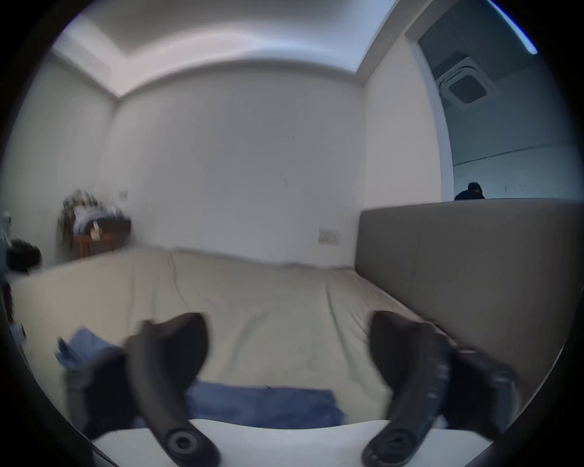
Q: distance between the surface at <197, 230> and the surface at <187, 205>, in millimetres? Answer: Roughly 249 millimetres.
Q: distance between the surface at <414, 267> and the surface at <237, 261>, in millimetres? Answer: Roughly 1212 millimetres.
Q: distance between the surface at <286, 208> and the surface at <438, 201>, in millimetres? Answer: Roughly 1071 millimetres.
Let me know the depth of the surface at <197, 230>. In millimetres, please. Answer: Roughly 1364 millimetres from the viewpoint.
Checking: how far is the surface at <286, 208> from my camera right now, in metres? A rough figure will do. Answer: Somewhere near 1.39 metres.
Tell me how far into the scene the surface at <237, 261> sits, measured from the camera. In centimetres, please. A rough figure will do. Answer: 134 centimetres or so.
